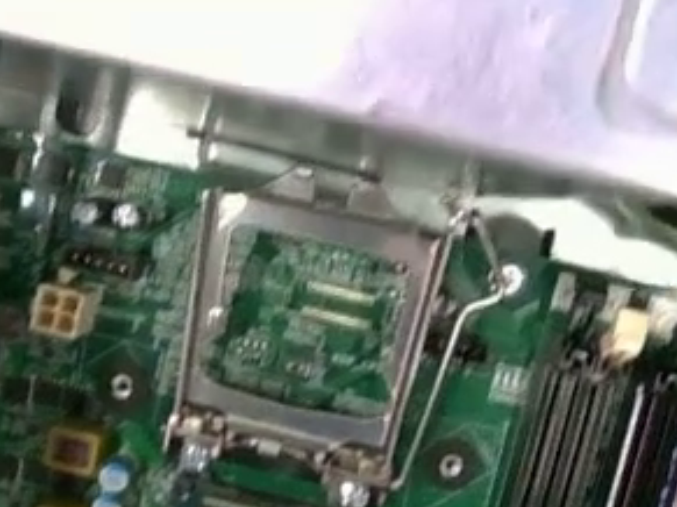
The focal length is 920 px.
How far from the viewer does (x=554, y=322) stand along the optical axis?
19.9 cm

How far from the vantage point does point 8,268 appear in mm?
203

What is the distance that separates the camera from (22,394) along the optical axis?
0.204 metres

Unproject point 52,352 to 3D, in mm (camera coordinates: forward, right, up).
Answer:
(204, -63, -22)

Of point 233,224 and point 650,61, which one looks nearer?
point 650,61

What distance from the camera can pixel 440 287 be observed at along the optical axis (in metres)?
0.199

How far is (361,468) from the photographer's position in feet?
0.657

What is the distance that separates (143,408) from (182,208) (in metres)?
0.045

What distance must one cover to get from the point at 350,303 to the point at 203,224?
0.119 feet

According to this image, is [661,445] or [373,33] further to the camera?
[661,445]

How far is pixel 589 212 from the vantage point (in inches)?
8.13

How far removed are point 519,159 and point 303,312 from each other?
5.72 inches

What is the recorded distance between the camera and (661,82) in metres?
0.058

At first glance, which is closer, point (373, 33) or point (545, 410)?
point (373, 33)

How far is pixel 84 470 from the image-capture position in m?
0.197

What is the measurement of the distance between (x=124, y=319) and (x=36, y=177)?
0.036 metres

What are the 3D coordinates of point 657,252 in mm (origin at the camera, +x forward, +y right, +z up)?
(205, 71, 0)
